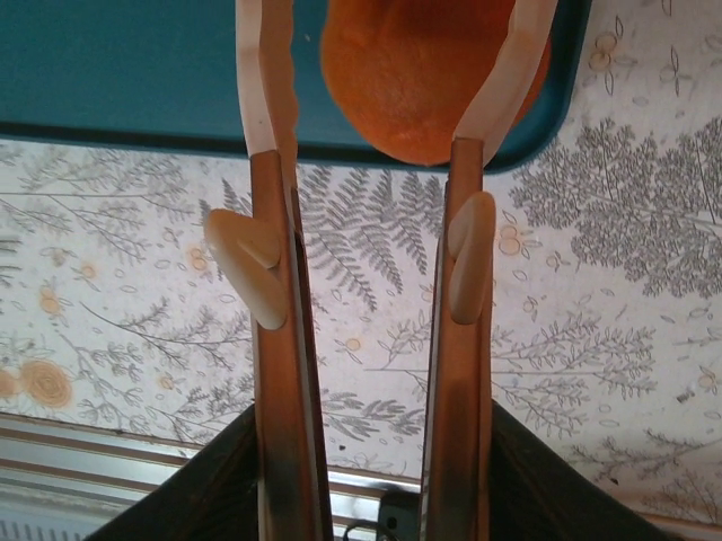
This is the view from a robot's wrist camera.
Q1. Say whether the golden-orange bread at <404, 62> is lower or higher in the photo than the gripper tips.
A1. higher

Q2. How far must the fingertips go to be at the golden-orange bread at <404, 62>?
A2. approx. 13 cm

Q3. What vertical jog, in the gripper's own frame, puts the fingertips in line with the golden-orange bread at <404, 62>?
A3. up 7 cm

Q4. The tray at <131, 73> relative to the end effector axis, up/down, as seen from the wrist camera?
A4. up 6 cm

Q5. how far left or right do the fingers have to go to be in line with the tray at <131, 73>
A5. left 12 cm

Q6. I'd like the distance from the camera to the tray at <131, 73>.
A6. approx. 23 cm

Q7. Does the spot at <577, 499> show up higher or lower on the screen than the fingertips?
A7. lower

